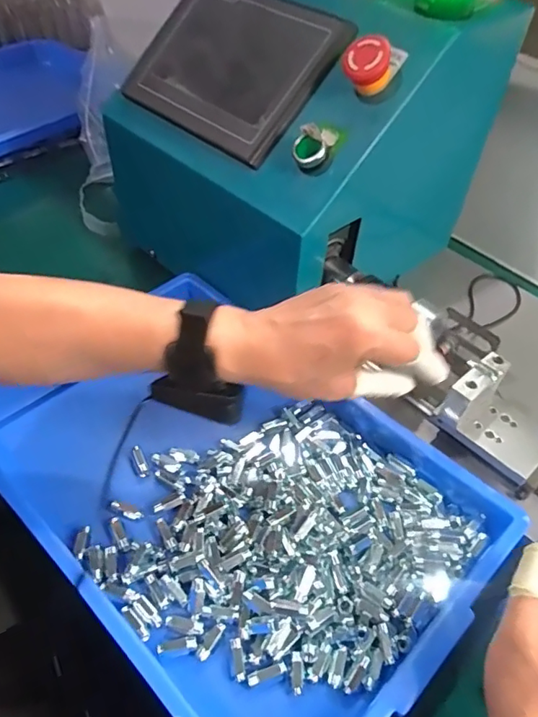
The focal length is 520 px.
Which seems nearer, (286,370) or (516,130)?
(286,370)

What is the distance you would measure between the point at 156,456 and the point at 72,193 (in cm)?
52.6

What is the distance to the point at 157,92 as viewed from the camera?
55.0cm

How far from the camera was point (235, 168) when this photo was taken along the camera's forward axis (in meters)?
0.493

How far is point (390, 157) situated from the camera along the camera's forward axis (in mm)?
666

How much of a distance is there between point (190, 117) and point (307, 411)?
0.997 feet

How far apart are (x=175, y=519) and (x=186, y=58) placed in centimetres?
44.7

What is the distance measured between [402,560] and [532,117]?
0.492m

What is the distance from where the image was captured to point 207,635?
0.367 meters

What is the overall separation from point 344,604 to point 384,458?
14.1 cm

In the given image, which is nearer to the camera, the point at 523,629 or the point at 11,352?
the point at 523,629

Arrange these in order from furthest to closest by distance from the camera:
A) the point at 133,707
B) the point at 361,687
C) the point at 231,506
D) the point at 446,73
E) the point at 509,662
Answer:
the point at 446,73
the point at 133,707
the point at 231,506
the point at 361,687
the point at 509,662

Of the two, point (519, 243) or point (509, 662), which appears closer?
point (509, 662)

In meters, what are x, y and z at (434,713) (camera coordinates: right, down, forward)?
(0.119, 0.256, 0.358)

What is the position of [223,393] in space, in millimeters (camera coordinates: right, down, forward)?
(-35, 28, 396)

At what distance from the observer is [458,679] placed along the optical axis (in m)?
0.367

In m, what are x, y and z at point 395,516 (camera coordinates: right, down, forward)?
(0.109, 0.137, 0.442)

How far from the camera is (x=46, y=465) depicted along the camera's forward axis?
473 millimetres

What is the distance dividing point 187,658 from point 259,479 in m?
0.150

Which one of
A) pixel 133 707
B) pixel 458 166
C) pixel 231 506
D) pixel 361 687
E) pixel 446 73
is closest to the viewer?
pixel 361 687

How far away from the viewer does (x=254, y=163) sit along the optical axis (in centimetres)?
48.4

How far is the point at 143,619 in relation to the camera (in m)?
0.374

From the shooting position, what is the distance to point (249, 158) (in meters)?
0.486
